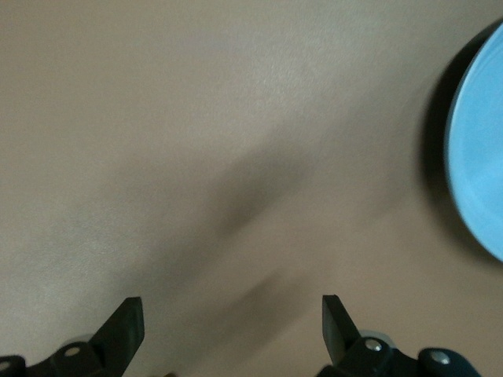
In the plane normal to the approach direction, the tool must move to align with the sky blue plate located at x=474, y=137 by 17 cm right and 9 cm up.
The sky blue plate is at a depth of 21 cm.
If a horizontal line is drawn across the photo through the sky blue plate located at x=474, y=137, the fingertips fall below it.
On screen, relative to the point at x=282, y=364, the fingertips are higher.
